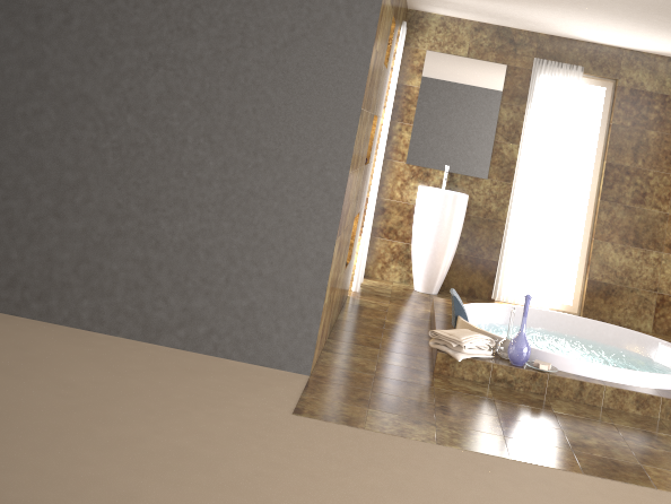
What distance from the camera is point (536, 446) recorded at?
5021 mm

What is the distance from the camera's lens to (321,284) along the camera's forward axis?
18.0ft

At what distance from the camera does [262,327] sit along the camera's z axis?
5536 mm

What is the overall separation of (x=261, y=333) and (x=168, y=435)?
1.33 meters

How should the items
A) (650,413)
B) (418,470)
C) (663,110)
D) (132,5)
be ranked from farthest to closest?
1. (663,110)
2. (650,413)
3. (132,5)
4. (418,470)

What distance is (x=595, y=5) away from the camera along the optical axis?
6764mm

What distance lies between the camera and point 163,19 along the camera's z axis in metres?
5.40

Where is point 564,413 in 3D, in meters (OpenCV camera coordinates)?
(1.27, 0.86, 5.75)

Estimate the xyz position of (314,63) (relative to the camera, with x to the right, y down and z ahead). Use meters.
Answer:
(-0.12, -1.02, 5.35)

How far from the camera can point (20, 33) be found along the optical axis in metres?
5.48

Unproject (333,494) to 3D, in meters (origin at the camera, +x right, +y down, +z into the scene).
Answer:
(0.00, 0.86, 3.97)

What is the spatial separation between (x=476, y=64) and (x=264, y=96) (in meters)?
4.08

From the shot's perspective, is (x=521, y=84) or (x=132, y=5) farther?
(x=521, y=84)

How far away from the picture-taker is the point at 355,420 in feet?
16.1

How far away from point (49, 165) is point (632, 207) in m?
5.53

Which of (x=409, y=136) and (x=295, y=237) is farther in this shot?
(x=409, y=136)

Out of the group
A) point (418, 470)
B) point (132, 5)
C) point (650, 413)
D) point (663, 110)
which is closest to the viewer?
point (418, 470)

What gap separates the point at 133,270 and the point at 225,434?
1.47m

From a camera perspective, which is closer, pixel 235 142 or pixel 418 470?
pixel 418 470

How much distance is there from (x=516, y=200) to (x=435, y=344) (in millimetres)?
3256

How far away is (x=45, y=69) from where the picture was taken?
18.0ft

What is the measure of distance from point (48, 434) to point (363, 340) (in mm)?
2867

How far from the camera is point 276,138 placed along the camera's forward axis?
542 cm
